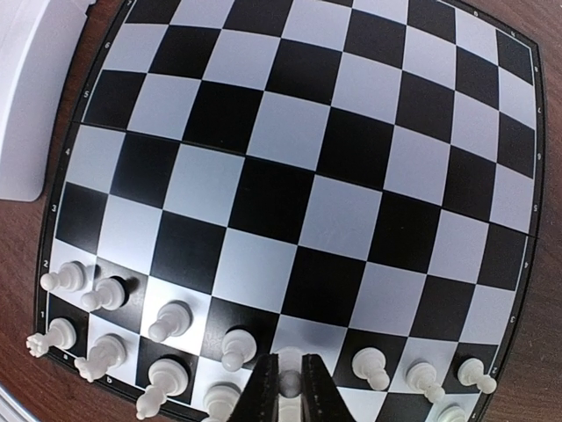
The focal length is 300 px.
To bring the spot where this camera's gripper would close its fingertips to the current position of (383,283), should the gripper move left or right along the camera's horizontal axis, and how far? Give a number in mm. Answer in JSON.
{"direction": "right", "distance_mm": 43}

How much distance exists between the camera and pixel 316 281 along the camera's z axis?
0.127 meters

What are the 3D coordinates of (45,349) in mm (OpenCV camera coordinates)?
(-118, 69, 102)

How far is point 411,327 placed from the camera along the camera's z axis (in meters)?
0.126

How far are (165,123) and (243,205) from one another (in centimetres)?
5.5

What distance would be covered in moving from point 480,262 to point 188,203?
14.6 centimetres

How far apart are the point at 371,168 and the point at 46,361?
0.237m

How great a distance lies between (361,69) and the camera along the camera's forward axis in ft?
0.434

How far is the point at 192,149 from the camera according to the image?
13.0 cm

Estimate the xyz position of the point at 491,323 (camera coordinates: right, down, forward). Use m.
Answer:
(0.111, 0.062, 0.127)

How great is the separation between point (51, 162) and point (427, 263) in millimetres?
221

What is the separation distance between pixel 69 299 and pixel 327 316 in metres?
0.135

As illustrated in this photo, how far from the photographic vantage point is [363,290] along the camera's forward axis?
0.417ft

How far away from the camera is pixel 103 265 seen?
0.127 m

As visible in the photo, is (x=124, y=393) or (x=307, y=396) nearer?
(x=307, y=396)

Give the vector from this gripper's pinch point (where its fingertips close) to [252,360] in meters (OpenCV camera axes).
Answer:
(-0.017, 0.015, 0.033)

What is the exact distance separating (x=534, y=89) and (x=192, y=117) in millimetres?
206

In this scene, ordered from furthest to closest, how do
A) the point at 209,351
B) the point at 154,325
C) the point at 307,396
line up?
the point at 209,351 → the point at 154,325 → the point at 307,396

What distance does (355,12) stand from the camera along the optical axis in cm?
13.4

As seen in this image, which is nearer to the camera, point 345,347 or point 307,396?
point 307,396

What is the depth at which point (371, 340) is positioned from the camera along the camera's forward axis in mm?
126

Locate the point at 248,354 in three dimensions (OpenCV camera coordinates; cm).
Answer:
(-1.6, 6.4, 11.9)

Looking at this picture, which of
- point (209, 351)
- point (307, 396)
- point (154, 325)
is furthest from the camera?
point (209, 351)

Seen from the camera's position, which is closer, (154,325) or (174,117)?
(154,325)

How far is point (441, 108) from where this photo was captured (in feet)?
0.432

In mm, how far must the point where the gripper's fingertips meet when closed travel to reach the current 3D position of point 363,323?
48

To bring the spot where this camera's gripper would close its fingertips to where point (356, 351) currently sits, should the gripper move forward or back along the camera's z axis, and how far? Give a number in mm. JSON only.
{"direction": "forward", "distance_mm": 33}
